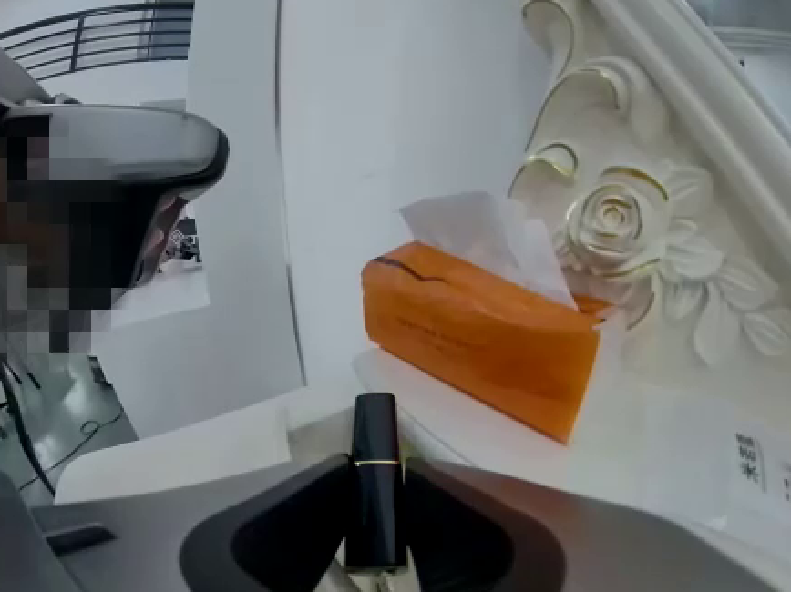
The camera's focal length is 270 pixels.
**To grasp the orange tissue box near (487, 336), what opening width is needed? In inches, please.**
roughly 2.6 inches

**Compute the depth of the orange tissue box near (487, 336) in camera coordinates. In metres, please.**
About 0.127 metres from the camera.

